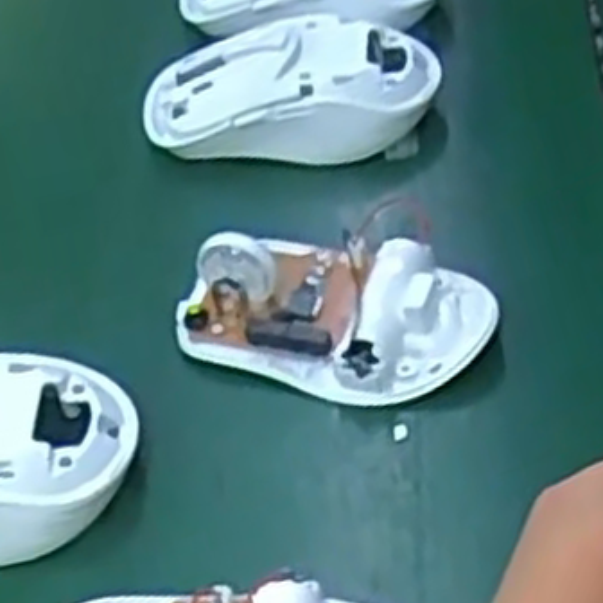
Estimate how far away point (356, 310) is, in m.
0.39
